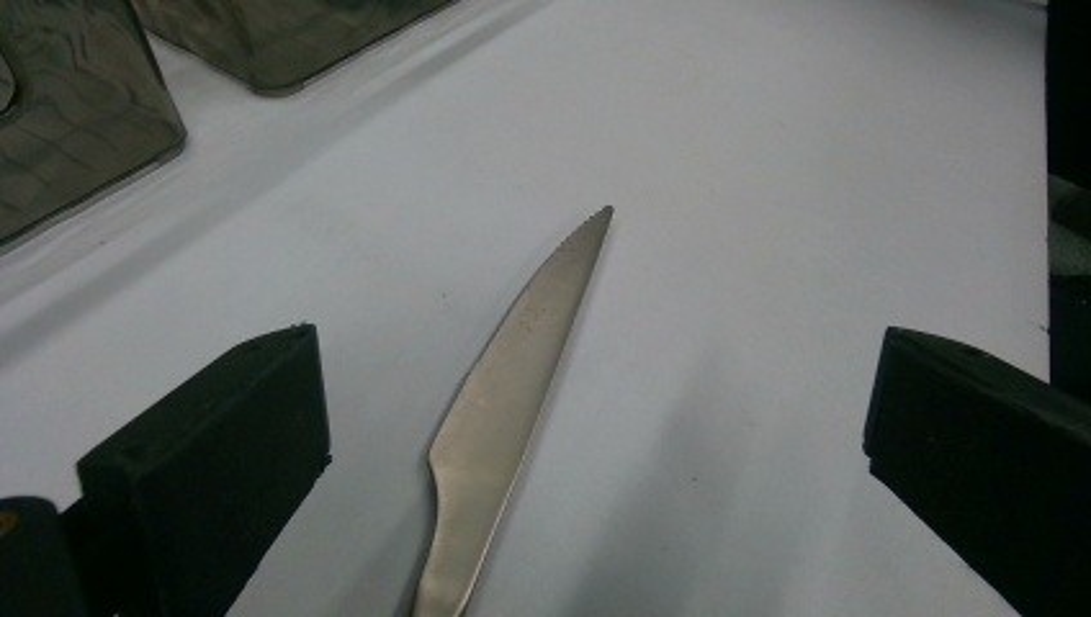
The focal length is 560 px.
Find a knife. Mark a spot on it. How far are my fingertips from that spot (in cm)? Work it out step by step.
Where the fingertips would meet: pixel (596, 340), depth ~ 11.2 cm
Knife: pixel (515, 397), depth ~ 13.6 cm
Ahead = object depth - fingertip depth = 13.6 - 11.2 = 2.4 cm
Right of the fingertips ~ -1.7 cm
Down from the fingertips ~ 1.5 cm
Total distance = sqrt(ahead**2 + right**2 + down**2) = sqrt(2.4**2 + (-1.7)**2 + 1.5**2) = 3.3 cm
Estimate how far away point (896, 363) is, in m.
0.075
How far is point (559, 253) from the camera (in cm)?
16.7
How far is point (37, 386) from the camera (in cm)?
12.4
